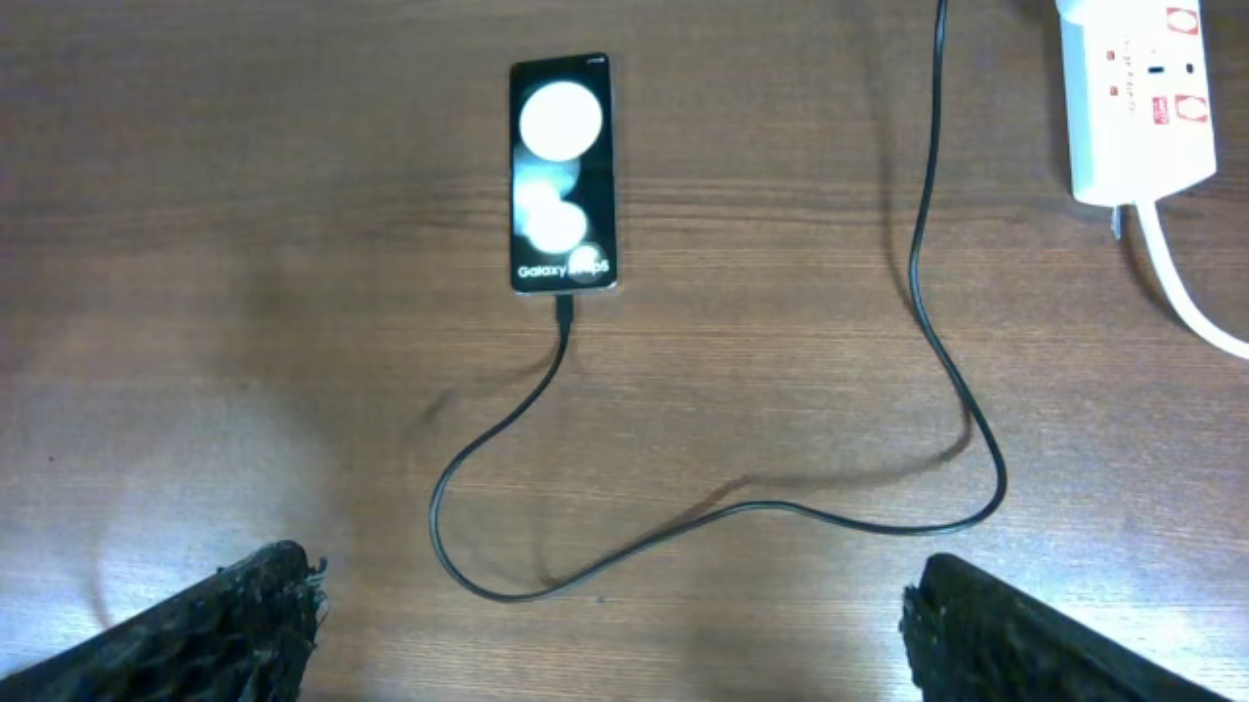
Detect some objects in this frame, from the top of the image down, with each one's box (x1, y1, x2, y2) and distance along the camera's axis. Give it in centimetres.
- white power strip: [1058, 0, 1249, 359]; 35.7 cm
- black smartphone: [509, 53, 619, 294]; 41.7 cm

